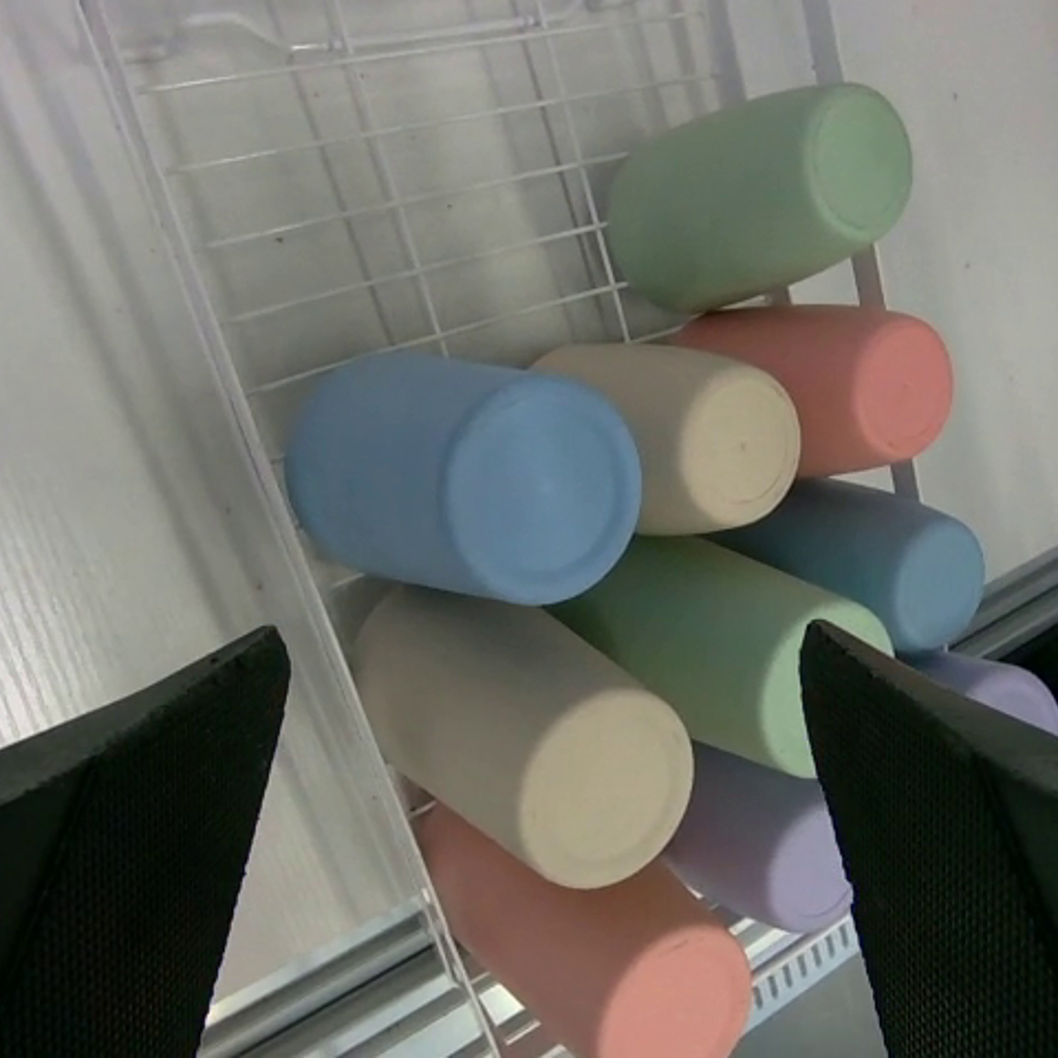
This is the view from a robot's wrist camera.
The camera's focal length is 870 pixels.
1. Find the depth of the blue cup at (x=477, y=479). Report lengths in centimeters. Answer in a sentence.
Relative to the camera, the blue cup at (x=477, y=479) sits at a depth of 21.6 cm.
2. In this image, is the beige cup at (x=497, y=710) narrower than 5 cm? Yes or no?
no
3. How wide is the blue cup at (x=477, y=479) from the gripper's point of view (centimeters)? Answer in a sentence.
The blue cup at (x=477, y=479) has a width of 6.3 cm.
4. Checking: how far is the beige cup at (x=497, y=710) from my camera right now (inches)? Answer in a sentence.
The range from the camera to the beige cup at (x=497, y=710) is 10.1 in.
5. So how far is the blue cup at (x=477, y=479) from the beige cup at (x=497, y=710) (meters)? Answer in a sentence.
From the blue cup at (x=477, y=479) to the beige cup at (x=497, y=710) it is 0.078 m.
